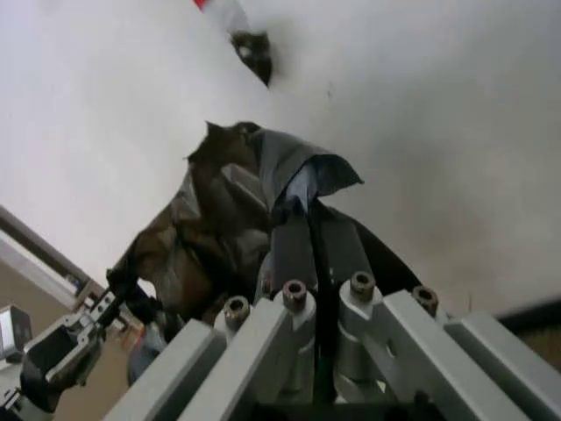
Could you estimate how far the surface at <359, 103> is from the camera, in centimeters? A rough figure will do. Roughly 39 cm.
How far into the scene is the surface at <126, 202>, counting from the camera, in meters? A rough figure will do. Roughly 0.63 m.
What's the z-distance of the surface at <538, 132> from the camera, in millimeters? Roughly 351 mm.
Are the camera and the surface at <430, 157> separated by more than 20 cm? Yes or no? Yes.
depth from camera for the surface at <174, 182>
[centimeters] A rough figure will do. Roughly 56 cm.
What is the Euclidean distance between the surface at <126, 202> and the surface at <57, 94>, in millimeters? Roughly 195 mm.
